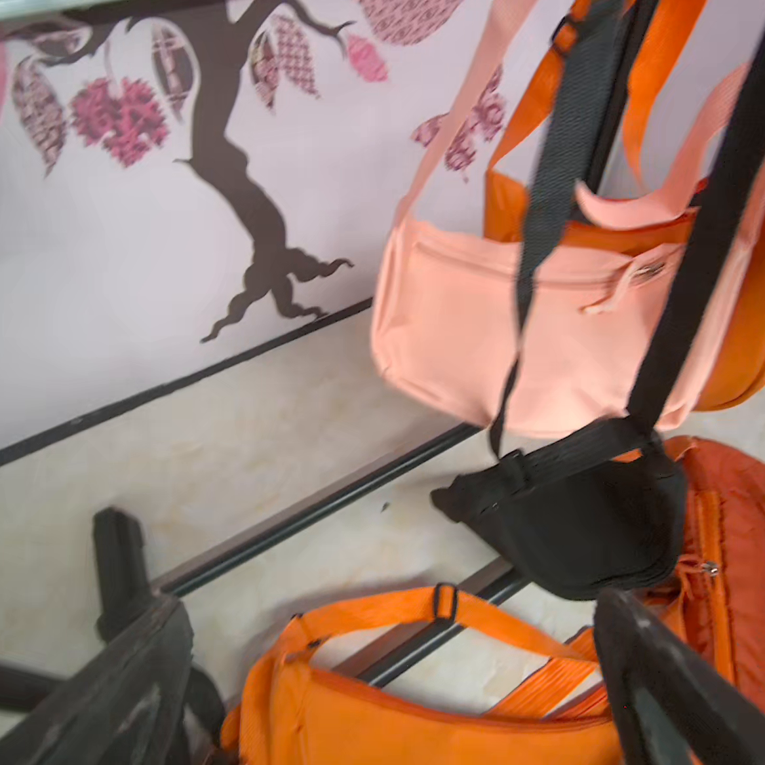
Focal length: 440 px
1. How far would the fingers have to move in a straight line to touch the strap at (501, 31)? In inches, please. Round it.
10 in.
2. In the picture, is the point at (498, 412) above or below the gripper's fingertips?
Above.
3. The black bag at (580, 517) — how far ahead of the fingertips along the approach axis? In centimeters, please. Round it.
28 cm.
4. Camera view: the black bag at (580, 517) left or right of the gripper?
Right.
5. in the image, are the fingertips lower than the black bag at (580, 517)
Yes.
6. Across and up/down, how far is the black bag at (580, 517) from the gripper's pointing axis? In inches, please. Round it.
8 in right, 9 in down.
